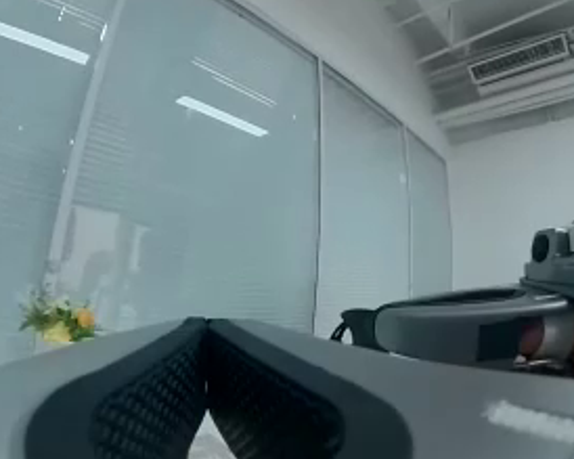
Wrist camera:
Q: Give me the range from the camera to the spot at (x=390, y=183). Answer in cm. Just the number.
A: 205.9
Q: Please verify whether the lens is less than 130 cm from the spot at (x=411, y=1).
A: Nope.
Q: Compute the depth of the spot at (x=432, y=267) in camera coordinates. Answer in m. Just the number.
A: 2.528
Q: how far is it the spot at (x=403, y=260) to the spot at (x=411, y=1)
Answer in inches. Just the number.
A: 83.1
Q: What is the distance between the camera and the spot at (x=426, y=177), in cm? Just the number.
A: 257.7
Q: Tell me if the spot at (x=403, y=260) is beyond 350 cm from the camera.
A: Nope.
